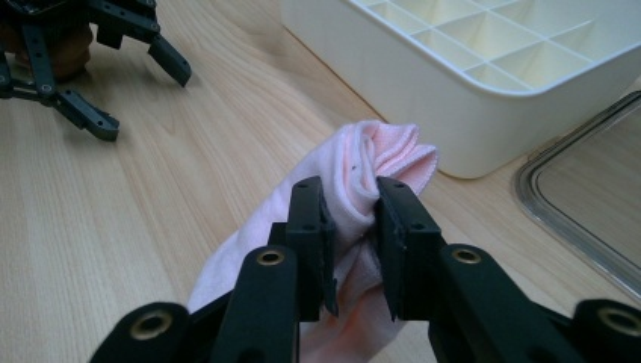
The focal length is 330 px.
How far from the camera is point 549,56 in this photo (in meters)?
0.25

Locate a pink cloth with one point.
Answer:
(363, 161)

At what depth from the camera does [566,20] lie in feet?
0.95

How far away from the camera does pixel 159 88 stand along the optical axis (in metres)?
0.30

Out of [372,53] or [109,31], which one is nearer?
[372,53]

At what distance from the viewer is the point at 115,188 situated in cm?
22.2

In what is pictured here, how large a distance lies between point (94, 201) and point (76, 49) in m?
0.15

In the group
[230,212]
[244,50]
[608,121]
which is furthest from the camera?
[244,50]

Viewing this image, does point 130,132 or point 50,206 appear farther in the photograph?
point 130,132

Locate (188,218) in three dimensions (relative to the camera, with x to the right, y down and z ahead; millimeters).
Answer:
(-83, 23, 206)

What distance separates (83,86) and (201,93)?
0.363ft

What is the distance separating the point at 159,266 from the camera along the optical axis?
18.6cm

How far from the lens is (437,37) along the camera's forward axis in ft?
0.85

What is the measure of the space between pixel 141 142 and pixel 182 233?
96 mm

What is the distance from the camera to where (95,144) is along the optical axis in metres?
0.25

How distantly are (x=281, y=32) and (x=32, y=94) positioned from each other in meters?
0.23

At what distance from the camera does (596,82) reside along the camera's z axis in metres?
0.19

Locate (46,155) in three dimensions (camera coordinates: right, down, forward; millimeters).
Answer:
(-204, -19, 242)
